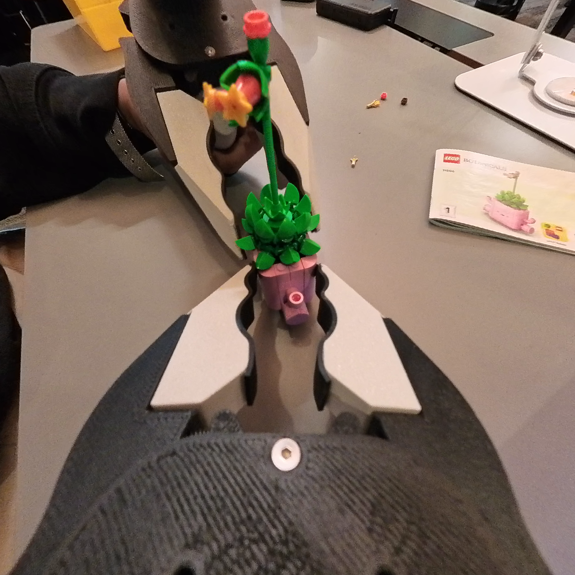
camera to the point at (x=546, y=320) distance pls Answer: Approximately 6.6 inches.
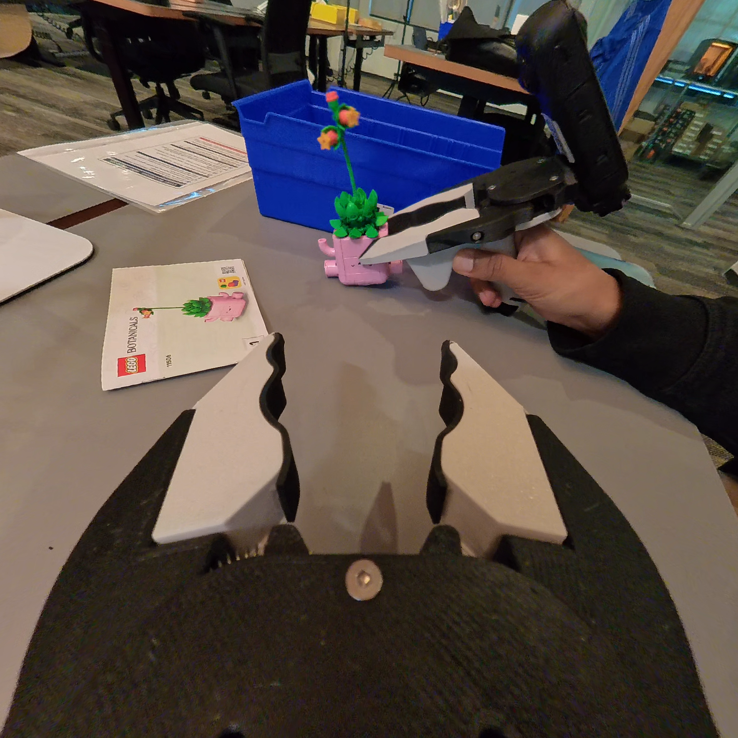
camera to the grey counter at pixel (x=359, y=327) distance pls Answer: Approximately 10.5 inches.
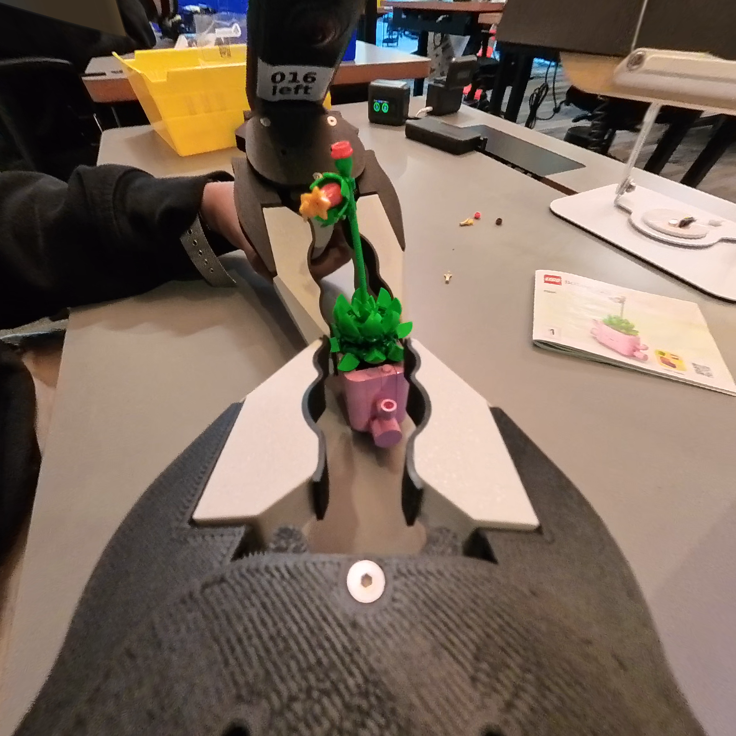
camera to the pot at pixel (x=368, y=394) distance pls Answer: Approximately 6.3 inches.
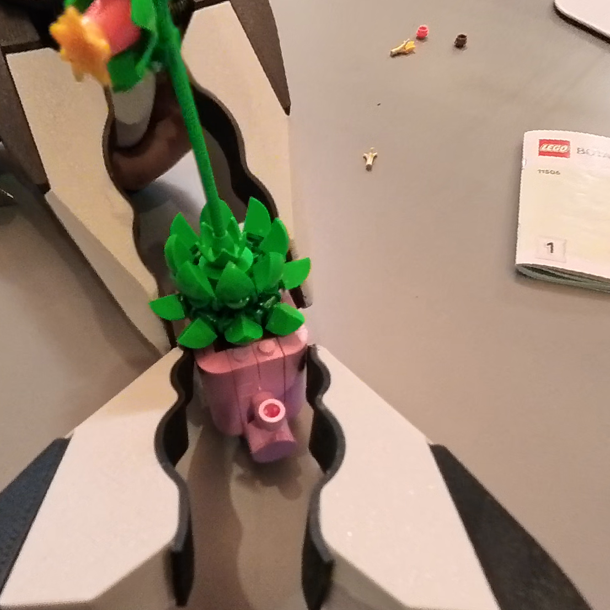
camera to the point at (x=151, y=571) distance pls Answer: Approximately 2.3 inches.
